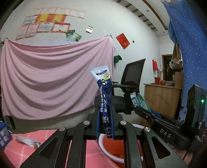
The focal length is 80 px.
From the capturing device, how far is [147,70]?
209.0 cm

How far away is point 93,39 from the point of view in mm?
1103

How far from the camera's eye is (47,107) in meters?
0.802

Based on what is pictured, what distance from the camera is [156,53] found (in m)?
2.568

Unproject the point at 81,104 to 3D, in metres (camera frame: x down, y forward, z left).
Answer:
(0.239, 1.084, 0.324)

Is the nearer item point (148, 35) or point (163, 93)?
point (163, 93)

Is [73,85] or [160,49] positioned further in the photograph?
[160,49]

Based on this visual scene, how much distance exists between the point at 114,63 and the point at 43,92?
1225mm

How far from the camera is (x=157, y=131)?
81 mm

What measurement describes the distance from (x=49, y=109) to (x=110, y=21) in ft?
6.471

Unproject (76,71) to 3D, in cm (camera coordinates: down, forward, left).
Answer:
(-20.5, 100.1, 36.3)

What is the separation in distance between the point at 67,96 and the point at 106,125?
1.006 m

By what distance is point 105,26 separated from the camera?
1.226 metres

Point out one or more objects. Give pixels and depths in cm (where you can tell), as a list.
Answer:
- pink checked table (19,153)
- dark blue sachet (105,98): 12.3 cm
- pink sheet (51,82): 83.0 cm
- blue box (4,134)

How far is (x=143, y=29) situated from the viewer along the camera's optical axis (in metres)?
2.020

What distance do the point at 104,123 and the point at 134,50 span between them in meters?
2.023

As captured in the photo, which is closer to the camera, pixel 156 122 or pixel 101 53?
pixel 156 122

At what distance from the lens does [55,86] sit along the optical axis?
0.869m
